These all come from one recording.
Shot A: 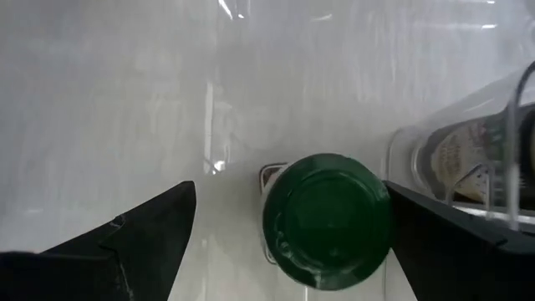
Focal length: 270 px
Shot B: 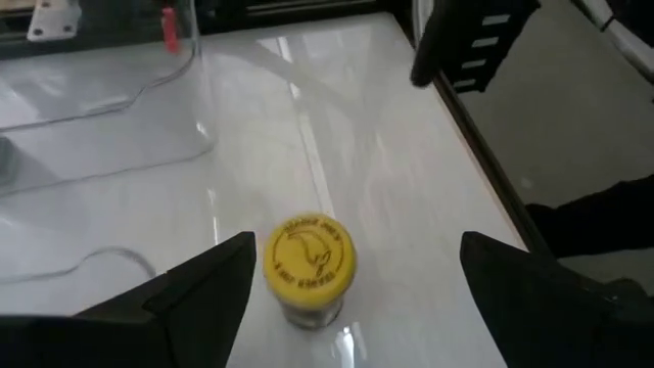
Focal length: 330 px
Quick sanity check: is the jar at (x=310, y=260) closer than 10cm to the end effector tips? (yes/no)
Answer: yes
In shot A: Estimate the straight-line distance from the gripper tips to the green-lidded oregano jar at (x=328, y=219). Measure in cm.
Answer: That's about 2.8cm.
